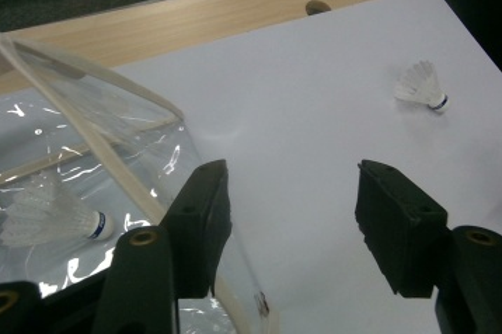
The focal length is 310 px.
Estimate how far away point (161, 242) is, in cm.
6.7
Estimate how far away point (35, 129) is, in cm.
32.6
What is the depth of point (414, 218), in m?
0.070
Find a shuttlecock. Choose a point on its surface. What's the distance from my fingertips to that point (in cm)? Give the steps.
Where the fingertips would meet: at (290, 186), depth ≈ 11.4 cm
Shuttlecock: at (48, 219), depth ≈ 29.6 cm
Forward = object depth − fingertip depth = 29.6 − 11.4 = 18.2 cm
Right of the fingertips ≈ -22.1 cm
Down from the fingertips ≈ 4.5 cm
Total distance = √(forward² + right² + down²) = √(18.2² + (-22.1)² + 4.5²) = 29.0 cm
